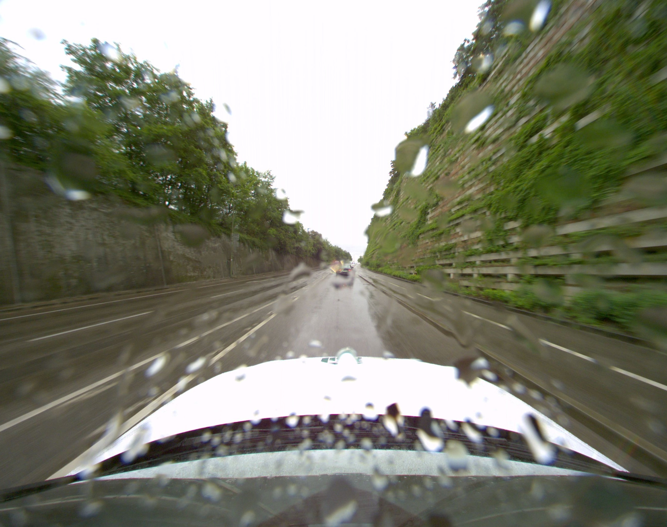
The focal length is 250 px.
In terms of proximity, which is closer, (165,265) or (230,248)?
(165,265)

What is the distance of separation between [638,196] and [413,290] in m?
8.49

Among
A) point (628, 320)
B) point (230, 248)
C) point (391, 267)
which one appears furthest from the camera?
point (391, 267)

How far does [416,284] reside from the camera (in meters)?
15.9

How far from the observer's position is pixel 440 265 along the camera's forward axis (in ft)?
48.4

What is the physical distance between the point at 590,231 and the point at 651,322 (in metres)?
3.21

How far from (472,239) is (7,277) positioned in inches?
704

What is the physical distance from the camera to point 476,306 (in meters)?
7.98

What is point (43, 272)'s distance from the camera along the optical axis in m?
8.93

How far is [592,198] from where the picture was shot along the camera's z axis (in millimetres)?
6496

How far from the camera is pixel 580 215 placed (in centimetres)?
699

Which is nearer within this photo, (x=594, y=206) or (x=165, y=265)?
(x=594, y=206)

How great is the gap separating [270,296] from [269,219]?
27081 millimetres

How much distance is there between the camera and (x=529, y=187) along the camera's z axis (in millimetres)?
8842

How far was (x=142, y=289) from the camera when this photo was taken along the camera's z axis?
499 inches

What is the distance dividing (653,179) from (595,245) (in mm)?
1677

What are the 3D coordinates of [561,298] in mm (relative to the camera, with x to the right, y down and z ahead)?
(6066, 986, 6768)

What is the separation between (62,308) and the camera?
8.71 metres

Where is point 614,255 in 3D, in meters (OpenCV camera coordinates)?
(6.65, -0.15, 6.02)

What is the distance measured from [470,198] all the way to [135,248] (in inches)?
724

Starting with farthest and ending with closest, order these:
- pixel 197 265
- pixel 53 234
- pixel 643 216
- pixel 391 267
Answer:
pixel 391 267, pixel 197 265, pixel 53 234, pixel 643 216

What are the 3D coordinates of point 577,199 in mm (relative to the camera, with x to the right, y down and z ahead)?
(6669, -1726, 6966)

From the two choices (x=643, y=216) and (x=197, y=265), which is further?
(x=197, y=265)
